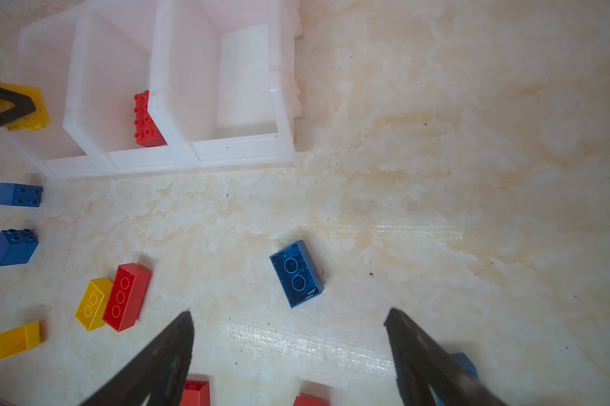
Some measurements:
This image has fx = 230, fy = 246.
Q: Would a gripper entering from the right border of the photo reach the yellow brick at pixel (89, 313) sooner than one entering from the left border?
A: no
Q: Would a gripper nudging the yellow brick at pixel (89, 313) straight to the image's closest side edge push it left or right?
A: left
